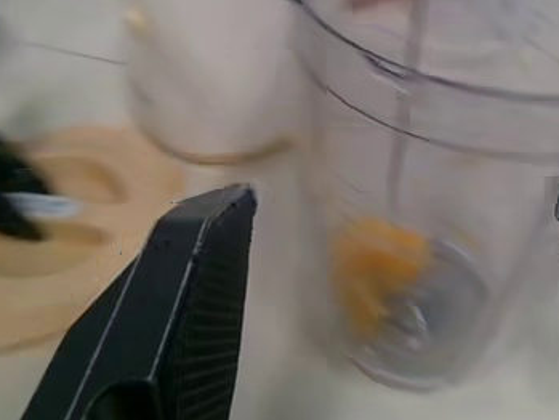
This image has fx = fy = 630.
[INFO] the surface at (322, 380) distance to camera: 286 millimetres
[INFO] proximity winner the surface at (133, 98) vs the surface at (354, 406): the surface at (354, 406)
[INFO] the surface at (343, 310)/the surface at (143, 20) farther from lens: the surface at (143, 20)
[INFO] the surface at (143, 159) distance to camera: 370 millimetres
